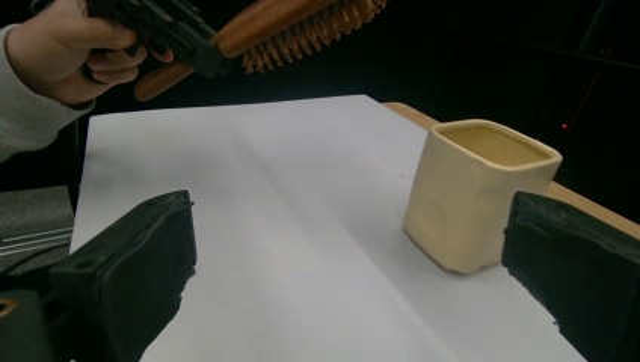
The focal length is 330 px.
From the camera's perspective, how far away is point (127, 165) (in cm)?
38.5

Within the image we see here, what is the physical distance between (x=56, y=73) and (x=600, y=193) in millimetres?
1894

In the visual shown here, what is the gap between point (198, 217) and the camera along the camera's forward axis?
0.319 metres

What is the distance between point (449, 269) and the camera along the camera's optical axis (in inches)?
11.00

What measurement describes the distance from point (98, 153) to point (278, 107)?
28.7 cm

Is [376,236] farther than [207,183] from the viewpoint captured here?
No

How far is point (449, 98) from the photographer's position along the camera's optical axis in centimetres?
150.0

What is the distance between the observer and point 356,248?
0.303 meters

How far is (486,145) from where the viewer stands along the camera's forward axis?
30.0 centimetres

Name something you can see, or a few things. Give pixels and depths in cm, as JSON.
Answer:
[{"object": "cup", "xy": [477, 198], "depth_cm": 23.8}]

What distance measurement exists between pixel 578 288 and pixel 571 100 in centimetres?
208.6

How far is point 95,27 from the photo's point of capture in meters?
0.251

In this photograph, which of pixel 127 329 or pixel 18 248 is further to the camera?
pixel 18 248

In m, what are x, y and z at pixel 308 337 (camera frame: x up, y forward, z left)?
(-0.107, 0.224, 0.007)

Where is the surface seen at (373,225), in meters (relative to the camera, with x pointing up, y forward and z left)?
(-0.045, 0.333, -0.055)

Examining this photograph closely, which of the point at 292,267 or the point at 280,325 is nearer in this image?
the point at 280,325

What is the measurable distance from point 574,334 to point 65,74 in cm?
37.2

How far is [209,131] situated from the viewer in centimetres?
47.9
